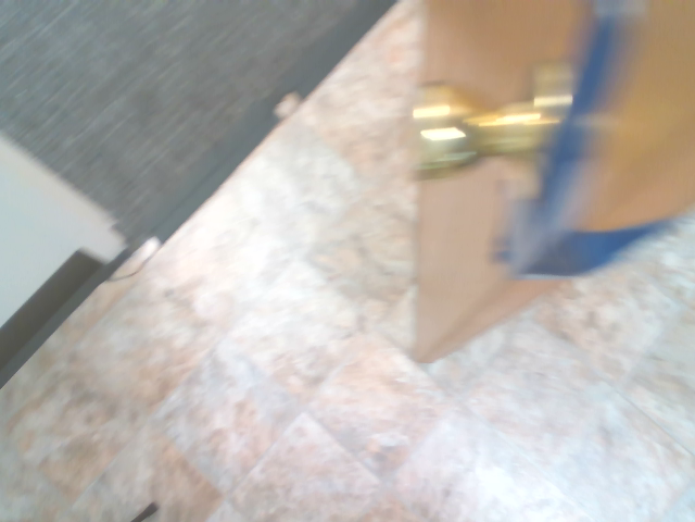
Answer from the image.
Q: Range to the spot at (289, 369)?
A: Approx. 126.6 centimetres.
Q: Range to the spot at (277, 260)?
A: Approx. 132.2 centimetres.
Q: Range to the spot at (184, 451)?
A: Approx. 123.6 centimetres.
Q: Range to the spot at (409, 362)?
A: Approx. 126.0 centimetres.
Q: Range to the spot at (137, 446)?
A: Approx. 124.1 centimetres.
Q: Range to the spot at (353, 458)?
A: Approx. 122.2 centimetres.
